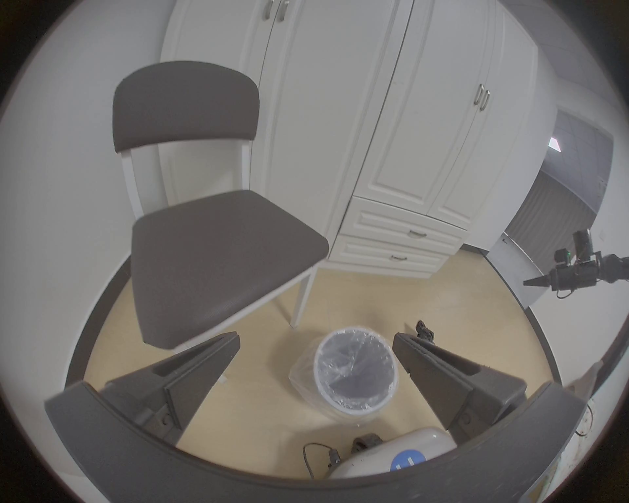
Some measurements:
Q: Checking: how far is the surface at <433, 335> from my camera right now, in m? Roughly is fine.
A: 0.63 m
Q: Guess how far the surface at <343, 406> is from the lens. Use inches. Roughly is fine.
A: 11 in
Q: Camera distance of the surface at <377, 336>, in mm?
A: 443 mm
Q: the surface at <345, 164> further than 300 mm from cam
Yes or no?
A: Yes
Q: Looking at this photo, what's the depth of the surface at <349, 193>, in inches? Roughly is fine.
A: 25 in
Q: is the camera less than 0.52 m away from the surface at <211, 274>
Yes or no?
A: Yes
